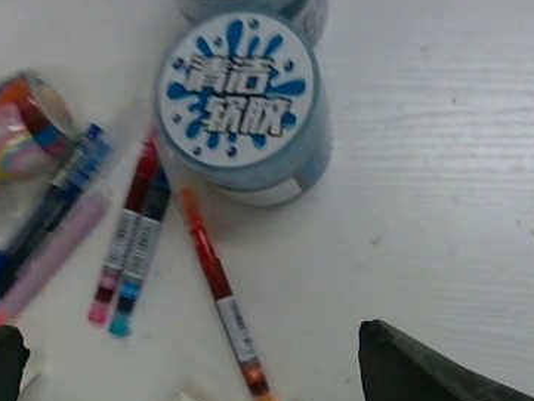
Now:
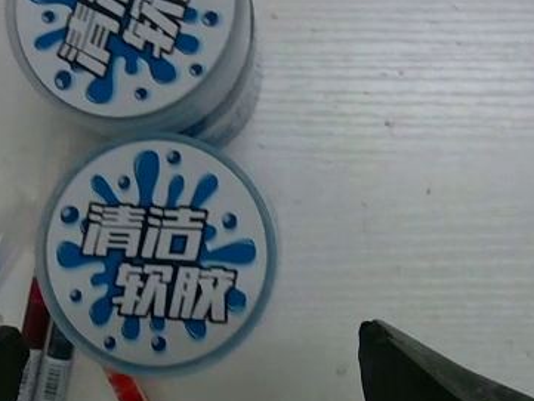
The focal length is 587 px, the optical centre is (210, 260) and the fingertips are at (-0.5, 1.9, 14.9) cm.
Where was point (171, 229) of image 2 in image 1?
[247, 72]
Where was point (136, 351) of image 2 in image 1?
[215, 156]
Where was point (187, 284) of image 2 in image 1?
[255, 110]
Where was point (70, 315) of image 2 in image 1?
[171, 132]
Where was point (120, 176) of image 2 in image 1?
[215, 37]
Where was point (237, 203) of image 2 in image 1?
[295, 53]
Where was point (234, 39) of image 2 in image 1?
out of view
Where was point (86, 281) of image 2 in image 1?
[185, 109]
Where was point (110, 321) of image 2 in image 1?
[198, 136]
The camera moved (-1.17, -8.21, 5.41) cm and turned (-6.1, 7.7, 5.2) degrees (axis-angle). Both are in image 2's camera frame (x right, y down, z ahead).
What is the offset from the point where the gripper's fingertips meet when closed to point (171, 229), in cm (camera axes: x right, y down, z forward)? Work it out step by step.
Match in image 1: (247, 72)
Lens distortion: small
Corrected for the turn = (247, 72) rotated by (6.1, -7.7, -5.2) degrees = (147, 1)
Parallax in y = 1 - 229 = -228 px
Pixels from centre = 1 - 260 = -259 px
Depth = (focal length * move down - pixels from centre * move ahead) / parallax = (587 * (-8.21) - (-259) * 5.41) / (-228) = (-4819.27 - (-1401.19)) / (-228) = -3418.08 / (-228) = 15.0 cm
Right of the camera = (x - centre x) * depth / focal length = (171 - 210) * 15.0 / 587 = -1.0 cm
Down from the camera = (y - centre y) * depth / focal length = (229 - 260) * 15.0 / 587 = -0.8 cm
From the fingertips = (right, down, depth) - fingertips = (-1.0, -0.8, 15.0) - (-0.5, 1.9, 14.9) = (-0.5, -2.7, 0.1) cm
Between the fingers? no
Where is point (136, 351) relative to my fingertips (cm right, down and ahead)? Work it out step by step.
Match in image 1: (215, 156)
Lens distortion: small
Corrected for the turn = (215, 156) rotated by (6.1, -7.7, -5.2) degrees = (122, 92)
Parallax in y = 92 - 351 = -259 px
Pixels from centre = 92 - 260 = -168 px
Depth = (focal length * move down - pixels from centre * move ahead) / parallax = (587 * (-8.21) - (-168) * 5.41) / (-259) = (-4819.27 - (-908.88)) / (-259) = -3910.39 / (-259) = 15.1 cm
Right of the camera = (x - centre x) * depth / focal length = (136 - 210) * 15.1 / 587 = -1.9 cm
Down from the camera = (y - centre y) * depth / focal length = (351 - 260) * 15.1 / 587 = 2.3 cm
From the fingertips = (right, down, depth) - fingertips = (-1.9, 2.3, 15.1) - (-0.5, 1.9, 14.9) = (-1.4, 0.4, 0.2) cm
Between the fingers? yes
